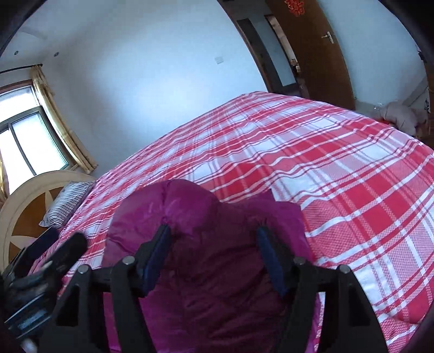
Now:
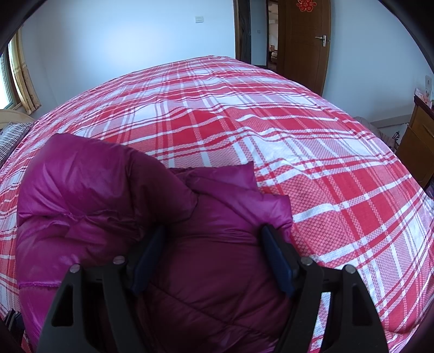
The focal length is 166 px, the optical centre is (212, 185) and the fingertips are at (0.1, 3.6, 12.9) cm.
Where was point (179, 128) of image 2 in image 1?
[230, 181]
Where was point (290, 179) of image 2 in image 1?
[309, 205]
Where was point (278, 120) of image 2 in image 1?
[302, 154]
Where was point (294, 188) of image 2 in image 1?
[312, 211]
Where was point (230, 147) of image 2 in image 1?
[267, 190]
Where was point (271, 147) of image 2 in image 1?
[296, 182]
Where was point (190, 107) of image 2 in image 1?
[236, 161]
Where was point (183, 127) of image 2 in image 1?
[233, 180]
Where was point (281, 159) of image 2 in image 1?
[302, 191]
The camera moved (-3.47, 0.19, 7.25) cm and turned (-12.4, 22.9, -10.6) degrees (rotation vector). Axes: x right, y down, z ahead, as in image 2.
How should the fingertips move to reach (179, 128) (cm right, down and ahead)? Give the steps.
In image 1: (230, 181)
Lens distortion: too large to triangulate
Depth by eye: about 23.2 cm
Right of the camera: about -4.8 cm
Down from the camera: about -8.5 cm
Offset = (right, down, depth) - fingertips = (-4.8, -8.5, 23.2) - (0.1, 3.6, 12.9) = (-4.9, -12.1, 10.3) cm
If I closed now, would that point be between the fingertips? no
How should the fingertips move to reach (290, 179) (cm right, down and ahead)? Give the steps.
In image 1: (309, 205)
Lens distortion: too large to triangulate
Depth by eye: about 14.3 cm
Right of the camera: about 7.3 cm
Down from the camera: about -0.6 cm
Offset = (right, down, depth) - fingertips = (7.3, -0.6, 14.3) - (0.1, 3.6, 12.9) = (7.2, -4.2, 1.4) cm
If I closed now, would that point be between the fingertips? no
